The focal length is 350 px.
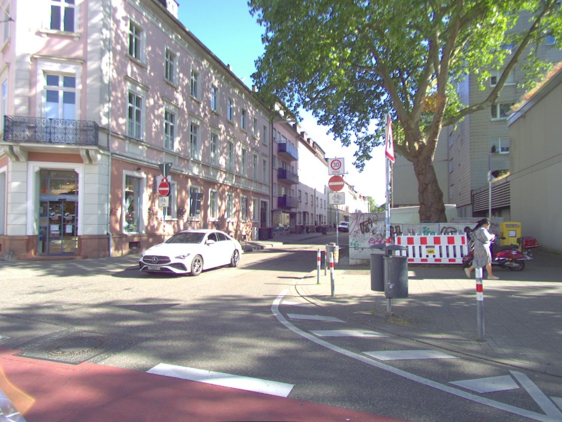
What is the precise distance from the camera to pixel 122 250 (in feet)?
49.2

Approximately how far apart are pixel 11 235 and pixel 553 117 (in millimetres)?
22099

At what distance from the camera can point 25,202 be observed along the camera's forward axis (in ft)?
42.5

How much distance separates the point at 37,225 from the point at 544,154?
71.4ft

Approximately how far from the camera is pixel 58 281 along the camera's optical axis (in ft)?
31.1

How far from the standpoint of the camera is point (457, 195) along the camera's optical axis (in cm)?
3600

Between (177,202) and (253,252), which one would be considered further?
(253,252)

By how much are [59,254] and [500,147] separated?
32.1 m

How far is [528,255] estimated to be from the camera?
1034cm

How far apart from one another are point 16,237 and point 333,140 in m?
22.7

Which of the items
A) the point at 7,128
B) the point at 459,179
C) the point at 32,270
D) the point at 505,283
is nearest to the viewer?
the point at 505,283

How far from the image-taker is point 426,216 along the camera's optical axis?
65.4 feet

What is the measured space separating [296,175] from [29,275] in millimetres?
35519

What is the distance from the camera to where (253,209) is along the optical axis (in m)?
30.5

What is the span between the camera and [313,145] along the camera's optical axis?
2224 inches

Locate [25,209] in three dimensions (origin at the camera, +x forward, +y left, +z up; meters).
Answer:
(12.94, 9.83, 0.08)

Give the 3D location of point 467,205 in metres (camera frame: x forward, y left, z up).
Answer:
(31.93, -16.44, 0.49)

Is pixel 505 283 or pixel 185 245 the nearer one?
pixel 505 283

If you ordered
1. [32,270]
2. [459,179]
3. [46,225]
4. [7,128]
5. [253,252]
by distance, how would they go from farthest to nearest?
1. [459,179]
2. [253,252]
3. [46,225]
4. [7,128]
5. [32,270]

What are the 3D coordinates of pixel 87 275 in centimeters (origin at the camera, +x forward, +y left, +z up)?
(1089, 619, -199)

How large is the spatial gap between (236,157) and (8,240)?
16577 mm

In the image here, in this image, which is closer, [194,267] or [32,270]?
[194,267]

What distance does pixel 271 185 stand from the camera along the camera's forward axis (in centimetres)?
3472
